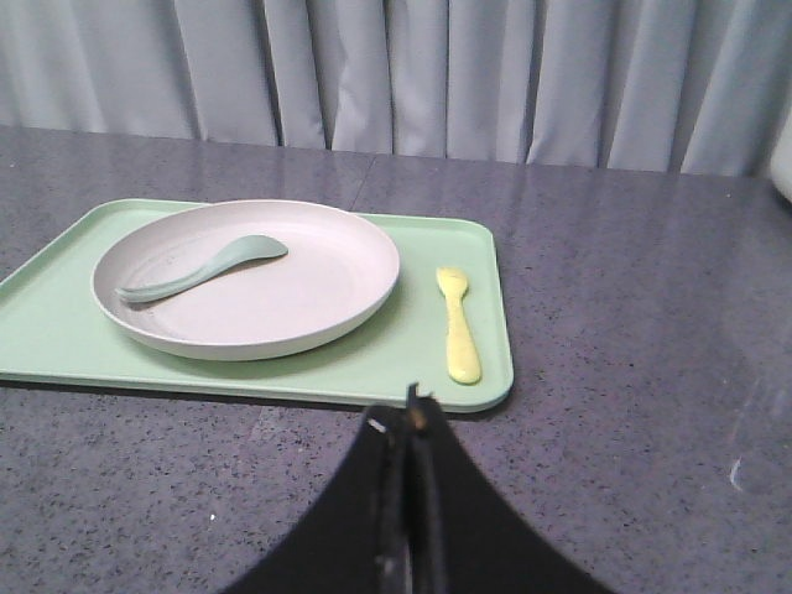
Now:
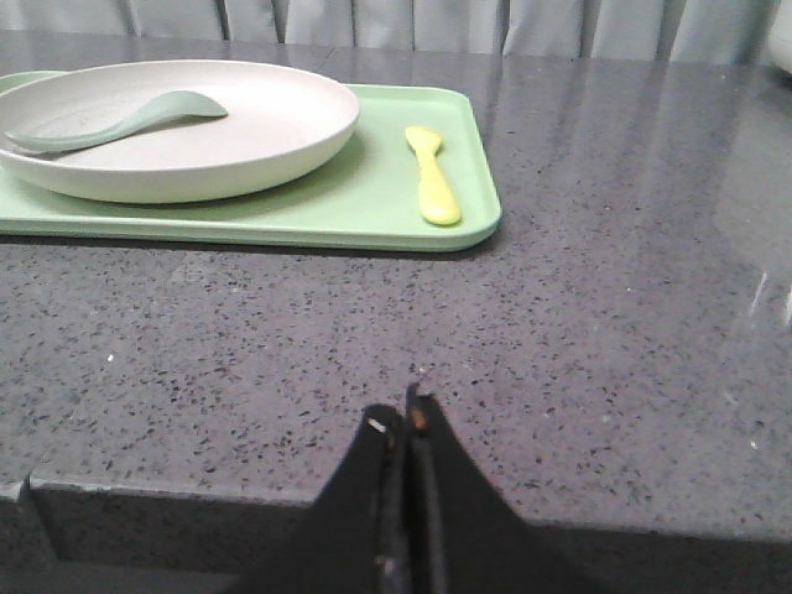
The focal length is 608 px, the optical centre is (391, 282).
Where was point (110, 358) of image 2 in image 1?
[212, 517]
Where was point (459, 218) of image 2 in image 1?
[479, 376]
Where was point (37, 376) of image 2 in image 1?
[160, 534]
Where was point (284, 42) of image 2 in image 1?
[331, 149]
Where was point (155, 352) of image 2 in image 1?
[244, 512]
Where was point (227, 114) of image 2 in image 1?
[288, 251]
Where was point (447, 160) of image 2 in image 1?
[471, 303]
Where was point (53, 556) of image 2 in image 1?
out of view
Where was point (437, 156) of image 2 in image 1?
[463, 300]
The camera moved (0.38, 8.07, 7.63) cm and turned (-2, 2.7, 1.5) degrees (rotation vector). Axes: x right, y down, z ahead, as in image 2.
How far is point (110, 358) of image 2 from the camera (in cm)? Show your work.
In image 1: (212, 517)
Lens distortion: small
With the camera's turn undone = (212, 517) rotated by (2, -2.7, -1.5) degrees = (189, 501)
Parallax in y = 501 - 358 = 143 px
Pixels from centre = 501 - 282 = 219 px
Depth = (focal length · move down - pixels from centre · move ahead) / parallax = (608 · 8.07 - 219 · 7.63) / 143 = (4906.56 - 1670.97) / 143 = 3235.59 / 143 = 22.6 cm
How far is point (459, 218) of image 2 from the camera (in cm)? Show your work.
In image 1: (479, 376)
Lens distortion: small
With the camera's turn undone = (479, 376) rotated by (2, -2.7, -1.5) degrees = (452, 352)
Parallax in y = 352 - 218 = 134 px
Pixels from centre = 352 - 282 = 70 px
Depth = (focal length · move down - pixels from centre · move ahead) / parallax = (608 · 8.07 - 70 · 7.63) / 134 = (4906.56 - 534.1) / 134 = 4372.46 / 134 = 32.6 cm
